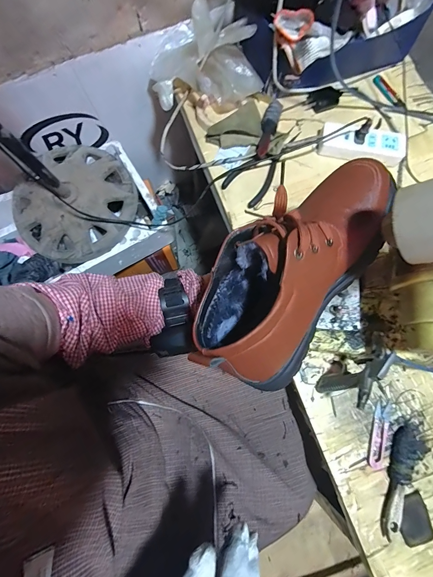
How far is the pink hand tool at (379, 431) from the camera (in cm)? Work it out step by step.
Opposite edges: (383, 404), (374, 470)
True size across the line of sight ≈ 10.3 cm
Apparent size = √((383 - 374)² + (470 - 404)²) = 67 px
Focal length ≈ 290 px
Distance from the camera = focal length · true size / apparent size = 290 · 10.3 / 67 = 44.6 cm
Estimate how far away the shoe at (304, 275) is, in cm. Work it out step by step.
Opposite edges: (366, 158), (223, 370)
True size across the line of sight ≈ 28.3 cm
Apparent size = √((366 - 223)² + (370 - 158)²) = 256 px
Distance from the camera = focal length · true size / apparent size = 290 · 28.3 / 256 = 32.1 cm
